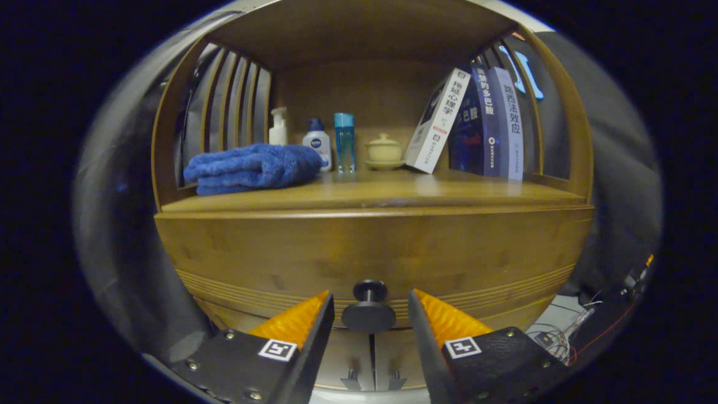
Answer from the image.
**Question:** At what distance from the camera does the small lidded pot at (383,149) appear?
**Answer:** 373 millimetres

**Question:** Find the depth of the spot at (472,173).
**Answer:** 336 millimetres

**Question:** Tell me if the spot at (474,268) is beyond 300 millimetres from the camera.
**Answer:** no

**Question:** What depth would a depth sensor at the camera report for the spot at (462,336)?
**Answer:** 67 millimetres

